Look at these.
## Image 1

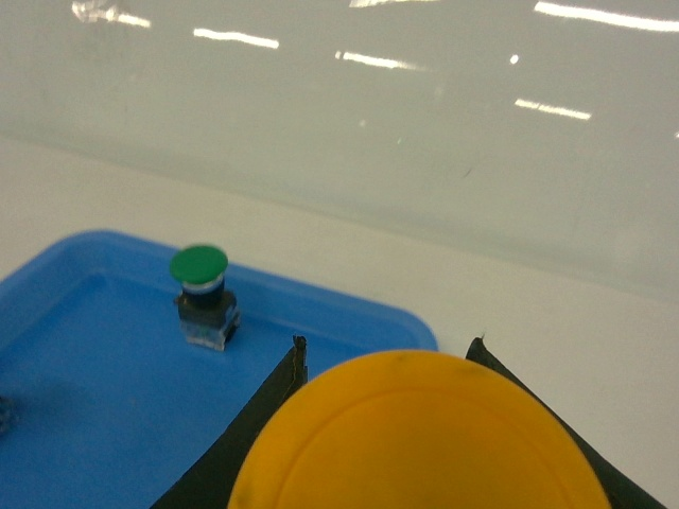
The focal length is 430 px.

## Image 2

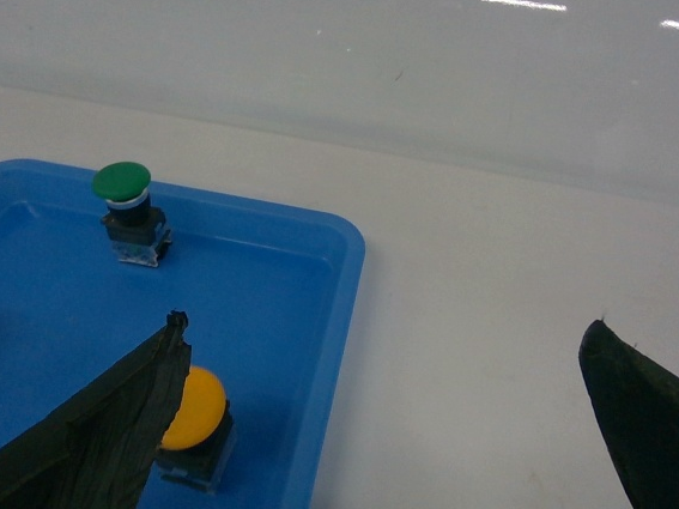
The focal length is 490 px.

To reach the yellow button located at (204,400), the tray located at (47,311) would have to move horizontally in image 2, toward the right.
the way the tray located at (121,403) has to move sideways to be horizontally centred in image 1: right.
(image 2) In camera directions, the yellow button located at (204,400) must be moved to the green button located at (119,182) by 0.084 metres to the left, 0.108 metres up and 0.100 metres forward.
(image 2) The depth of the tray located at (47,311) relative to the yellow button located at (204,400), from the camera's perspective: farther.
